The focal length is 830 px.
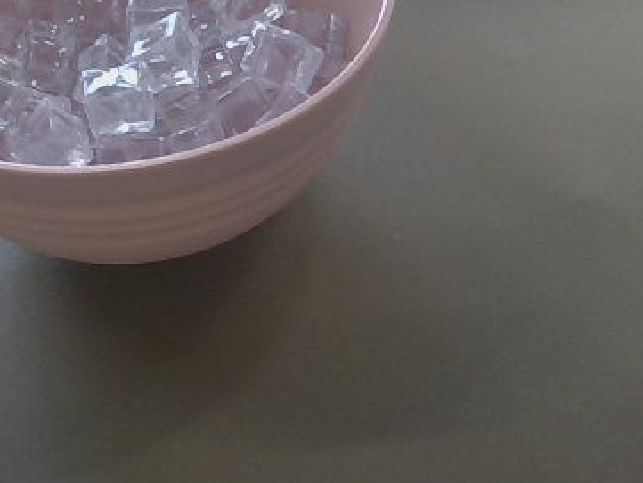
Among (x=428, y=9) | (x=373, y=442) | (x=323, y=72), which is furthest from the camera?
(x=428, y=9)

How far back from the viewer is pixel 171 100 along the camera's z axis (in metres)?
0.330

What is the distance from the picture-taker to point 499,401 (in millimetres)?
304

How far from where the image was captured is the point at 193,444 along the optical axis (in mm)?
287

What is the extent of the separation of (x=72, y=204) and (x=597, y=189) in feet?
0.754

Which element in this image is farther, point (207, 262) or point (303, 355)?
point (207, 262)

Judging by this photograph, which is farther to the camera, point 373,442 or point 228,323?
point 228,323

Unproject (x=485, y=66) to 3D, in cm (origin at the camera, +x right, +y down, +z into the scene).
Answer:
(8.2, -8.8, 42.7)

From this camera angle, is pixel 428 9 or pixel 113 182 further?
pixel 428 9

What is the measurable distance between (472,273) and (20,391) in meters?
0.181

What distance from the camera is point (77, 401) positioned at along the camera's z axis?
0.969 ft

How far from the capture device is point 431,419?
0.298 m

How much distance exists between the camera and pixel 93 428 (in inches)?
11.37

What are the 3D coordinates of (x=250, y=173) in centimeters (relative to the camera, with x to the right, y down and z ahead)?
(-2.3, -2.2, 27.0)

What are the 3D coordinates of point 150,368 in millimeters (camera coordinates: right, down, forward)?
(-64, 47, 306)

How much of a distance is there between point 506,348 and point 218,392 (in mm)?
109

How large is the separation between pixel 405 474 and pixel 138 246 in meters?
0.119

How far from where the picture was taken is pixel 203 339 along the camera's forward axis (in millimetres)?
315

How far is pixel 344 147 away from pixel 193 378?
0.138m

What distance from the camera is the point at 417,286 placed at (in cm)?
33.6

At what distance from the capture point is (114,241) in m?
0.278

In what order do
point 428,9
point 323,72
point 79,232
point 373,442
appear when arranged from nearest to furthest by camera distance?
1. point 79,232
2. point 373,442
3. point 323,72
4. point 428,9

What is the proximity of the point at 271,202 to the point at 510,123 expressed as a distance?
0.151m
